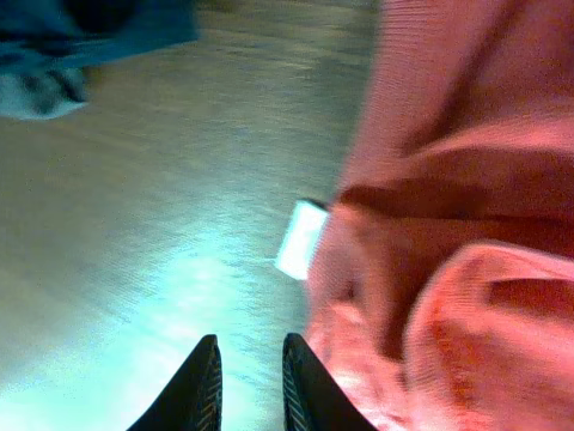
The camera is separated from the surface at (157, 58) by 15.2cm.
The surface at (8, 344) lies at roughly 33.7cm from the camera.
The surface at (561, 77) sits 10.4cm from the camera.
